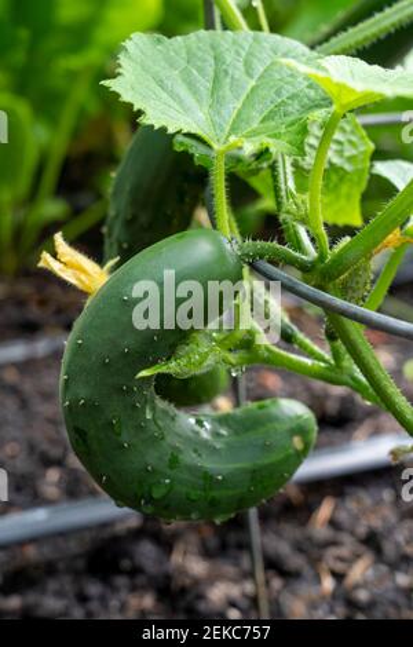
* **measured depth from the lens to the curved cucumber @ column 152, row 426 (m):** 0.692
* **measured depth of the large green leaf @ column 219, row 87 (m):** 0.675
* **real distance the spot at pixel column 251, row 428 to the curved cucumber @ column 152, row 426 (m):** 0.081
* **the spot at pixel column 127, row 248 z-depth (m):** 0.846
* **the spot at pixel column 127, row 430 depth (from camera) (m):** 0.677
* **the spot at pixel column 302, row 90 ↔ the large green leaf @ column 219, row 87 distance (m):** 0.038
